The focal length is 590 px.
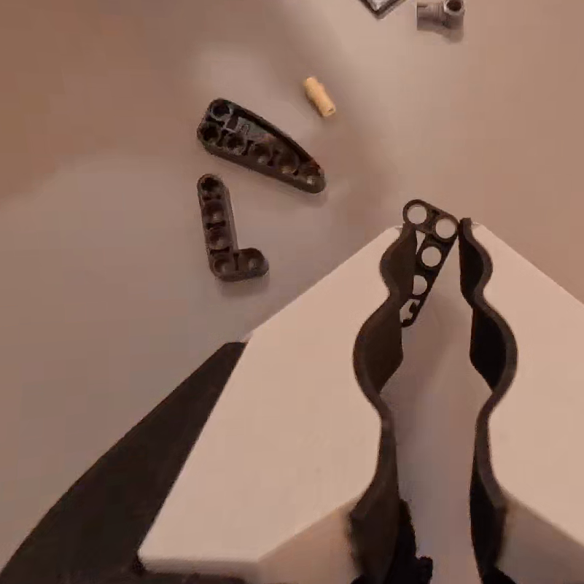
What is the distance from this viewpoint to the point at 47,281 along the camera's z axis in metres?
0.192

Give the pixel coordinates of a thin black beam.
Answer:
[429,248]

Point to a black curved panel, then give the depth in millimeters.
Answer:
[260,146], 183 millimeters

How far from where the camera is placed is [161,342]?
185 millimetres

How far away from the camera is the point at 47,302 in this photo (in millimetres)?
191

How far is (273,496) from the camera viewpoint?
0.239 ft
